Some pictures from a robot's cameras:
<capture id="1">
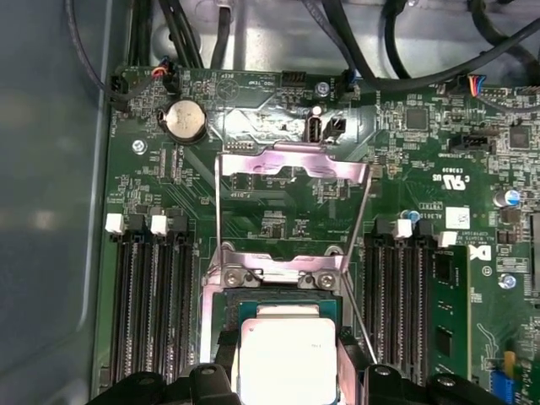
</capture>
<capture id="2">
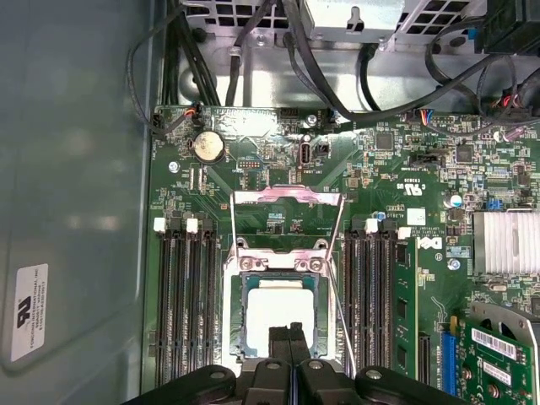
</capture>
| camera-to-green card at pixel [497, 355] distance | 7.0 inches |
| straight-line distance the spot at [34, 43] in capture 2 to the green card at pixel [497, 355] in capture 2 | 10.0 inches |
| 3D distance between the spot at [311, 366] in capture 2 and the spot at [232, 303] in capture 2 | 4.8 inches |
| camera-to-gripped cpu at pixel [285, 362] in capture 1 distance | 5.8 inches |
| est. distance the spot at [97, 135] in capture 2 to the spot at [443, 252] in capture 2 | 8.9 inches |
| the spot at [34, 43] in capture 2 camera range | 4.5 inches |
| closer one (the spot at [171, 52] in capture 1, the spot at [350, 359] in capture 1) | the spot at [350, 359] in capture 1 |
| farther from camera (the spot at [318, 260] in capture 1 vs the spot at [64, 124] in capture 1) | the spot at [318, 260] in capture 1 |
